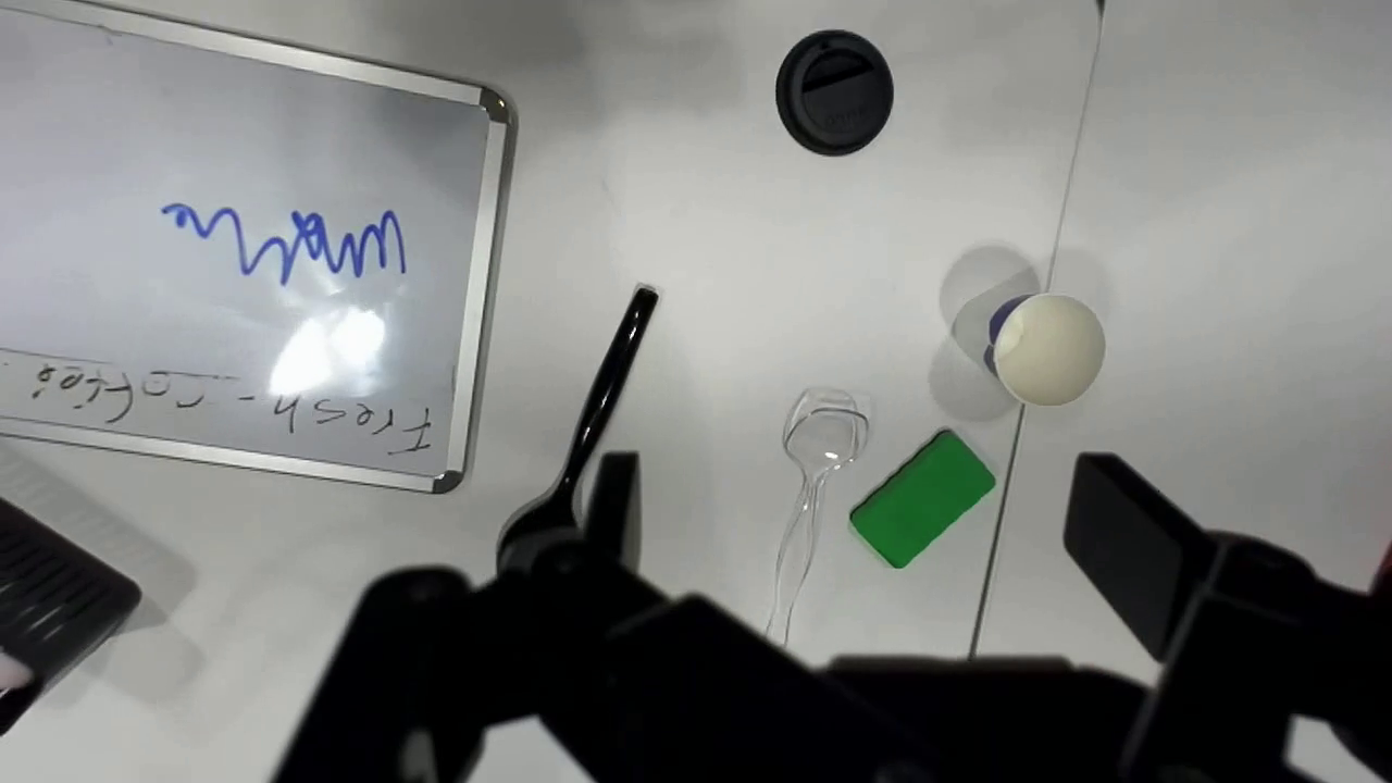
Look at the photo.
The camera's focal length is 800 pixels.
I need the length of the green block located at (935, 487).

At full length, the green block located at (935, 487) measures close to 103 mm.

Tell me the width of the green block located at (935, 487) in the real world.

To fit around the green block located at (935, 487), the fingers should spread 60 mm.

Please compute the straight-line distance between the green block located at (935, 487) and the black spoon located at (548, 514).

The direct distance between the green block located at (935, 487) and the black spoon located at (548, 514) works out to 288 mm.

